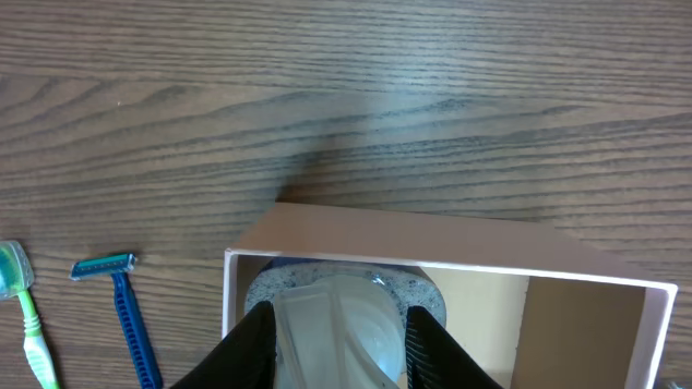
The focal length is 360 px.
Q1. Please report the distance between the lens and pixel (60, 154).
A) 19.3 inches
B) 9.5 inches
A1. B

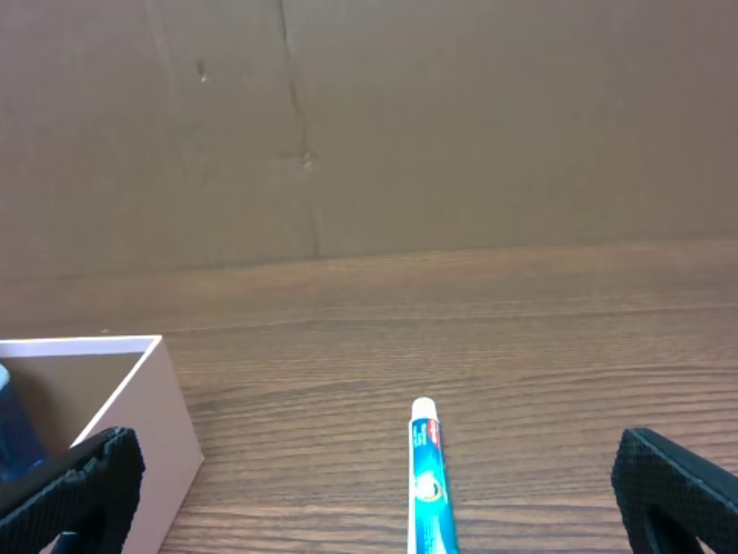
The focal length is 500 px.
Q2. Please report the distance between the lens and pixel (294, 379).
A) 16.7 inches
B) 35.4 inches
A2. A

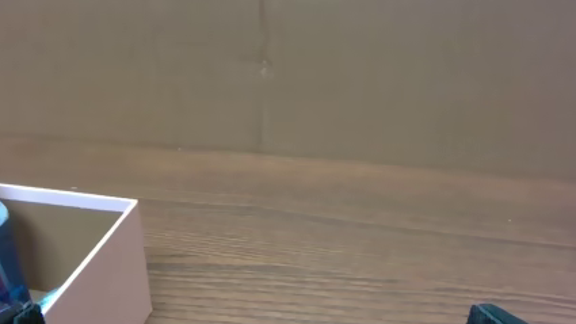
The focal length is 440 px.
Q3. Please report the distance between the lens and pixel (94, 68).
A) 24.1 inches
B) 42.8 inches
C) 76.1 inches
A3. A

